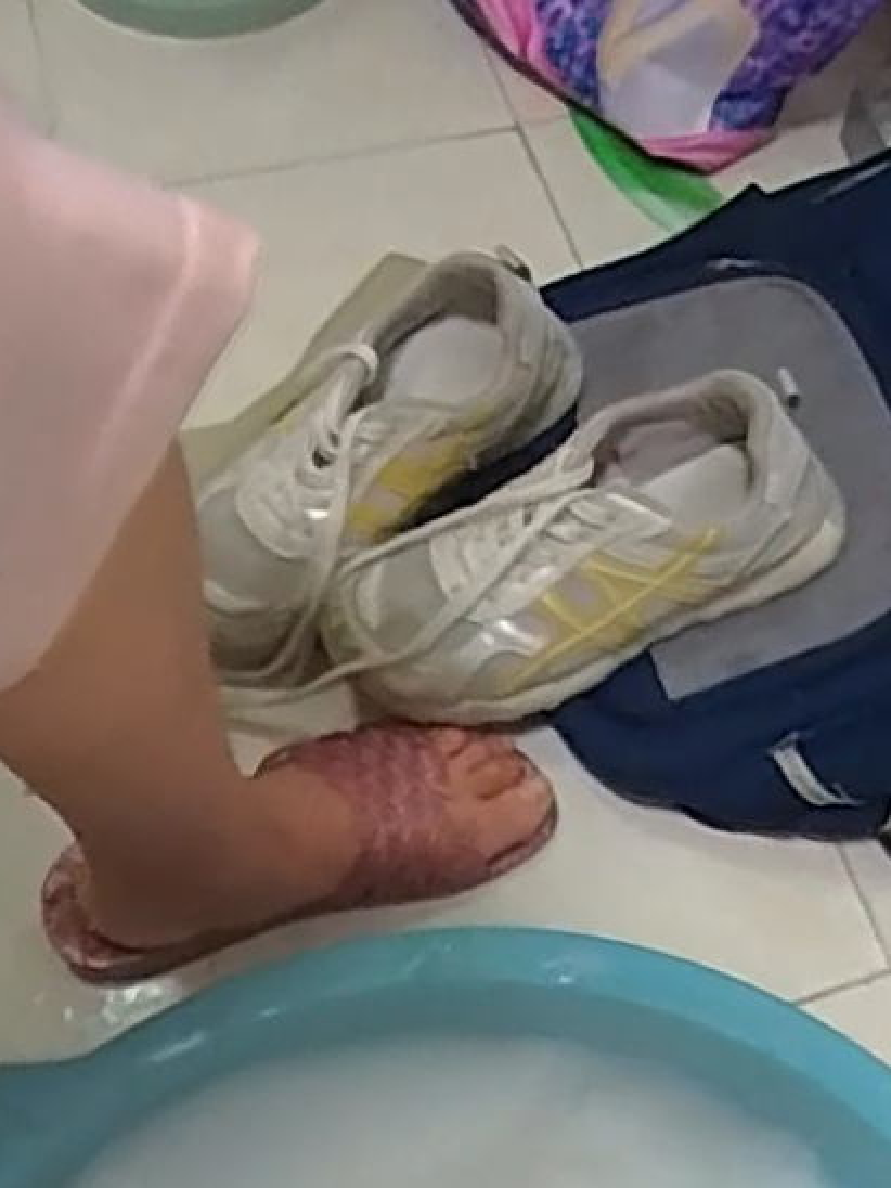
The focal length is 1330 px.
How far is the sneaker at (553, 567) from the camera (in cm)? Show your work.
Opposite edges: (336, 674), (806, 437)
Physical span parallel to the image plane ~ 25.2 cm
Span in pixels = sqrt((806 - 336)**2 + (674 - 437)**2) = 526 px
Depth = focal length * physical span / span in pixels = 1330 * 25.2 / 526 = 63.7 cm
